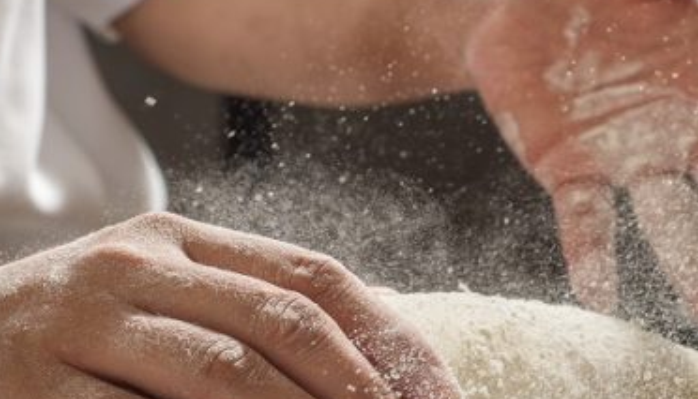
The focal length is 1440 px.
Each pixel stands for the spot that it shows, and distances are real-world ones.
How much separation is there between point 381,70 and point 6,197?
0.58 m

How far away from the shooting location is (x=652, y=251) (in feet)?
5.77

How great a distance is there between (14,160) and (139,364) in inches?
34.3

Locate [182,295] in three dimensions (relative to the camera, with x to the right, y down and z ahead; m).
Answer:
(-0.13, 0.08, 1.14)

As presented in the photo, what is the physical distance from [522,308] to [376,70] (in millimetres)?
720

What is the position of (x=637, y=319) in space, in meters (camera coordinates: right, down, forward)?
(0.35, 0.15, 1.73)

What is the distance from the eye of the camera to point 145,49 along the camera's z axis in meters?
2.42

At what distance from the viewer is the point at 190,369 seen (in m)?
1.11

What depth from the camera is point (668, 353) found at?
60.1 inches

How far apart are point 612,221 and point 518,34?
274 millimetres

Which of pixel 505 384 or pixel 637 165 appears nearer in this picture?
pixel 505 384

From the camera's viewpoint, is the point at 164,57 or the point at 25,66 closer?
the point at 25,66

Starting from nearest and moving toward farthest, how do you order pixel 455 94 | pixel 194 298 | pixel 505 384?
pixel 194 298 → pixel 505 384 → pixel 455 94

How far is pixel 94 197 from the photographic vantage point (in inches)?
80.8

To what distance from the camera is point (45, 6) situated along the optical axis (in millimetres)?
2293

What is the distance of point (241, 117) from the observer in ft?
10.1

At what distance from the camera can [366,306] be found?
1172 millimetres

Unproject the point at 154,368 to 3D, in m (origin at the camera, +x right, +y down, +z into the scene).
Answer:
(-0.15, 0.13, 1.12)

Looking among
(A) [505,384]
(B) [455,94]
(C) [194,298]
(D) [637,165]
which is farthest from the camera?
(B) [455,94]

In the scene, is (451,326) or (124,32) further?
(124,32)

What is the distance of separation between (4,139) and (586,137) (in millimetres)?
767

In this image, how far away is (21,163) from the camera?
6.33 ft

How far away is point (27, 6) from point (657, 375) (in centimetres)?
102
